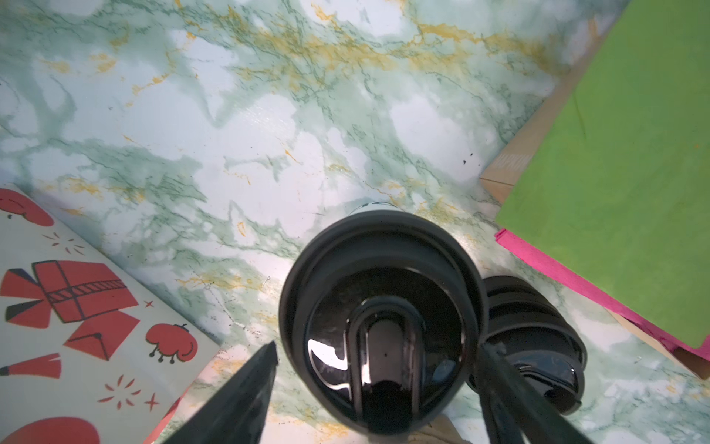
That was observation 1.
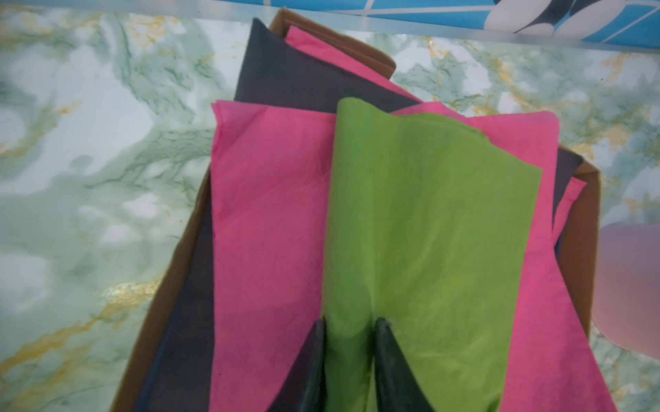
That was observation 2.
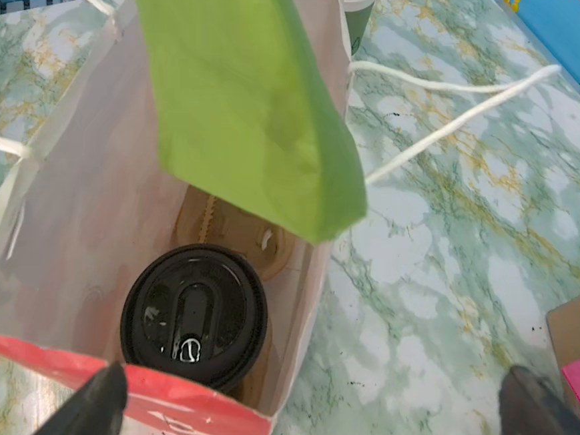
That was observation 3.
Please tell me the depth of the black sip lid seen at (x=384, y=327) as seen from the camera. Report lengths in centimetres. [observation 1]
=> 9.0 cm
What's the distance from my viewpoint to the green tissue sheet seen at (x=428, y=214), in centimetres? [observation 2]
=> 10.0 cm
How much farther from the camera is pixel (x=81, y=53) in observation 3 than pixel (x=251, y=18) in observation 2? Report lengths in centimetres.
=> 38.3 cm
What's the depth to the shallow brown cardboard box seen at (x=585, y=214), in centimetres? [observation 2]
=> 14.5 cm
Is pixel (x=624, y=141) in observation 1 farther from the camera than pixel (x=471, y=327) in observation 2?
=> Yes
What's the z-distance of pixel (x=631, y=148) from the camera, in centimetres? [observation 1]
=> 13.6 cm
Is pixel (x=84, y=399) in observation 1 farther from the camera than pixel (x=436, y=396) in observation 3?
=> No
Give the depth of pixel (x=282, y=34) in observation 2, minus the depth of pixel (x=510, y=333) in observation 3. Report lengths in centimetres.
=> -32.0 cm
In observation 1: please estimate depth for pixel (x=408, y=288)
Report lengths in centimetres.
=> 8.8 cm
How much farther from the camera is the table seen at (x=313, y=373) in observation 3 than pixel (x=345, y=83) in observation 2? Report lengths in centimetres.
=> 30.0 cm
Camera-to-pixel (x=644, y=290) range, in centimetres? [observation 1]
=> 15.9 cm
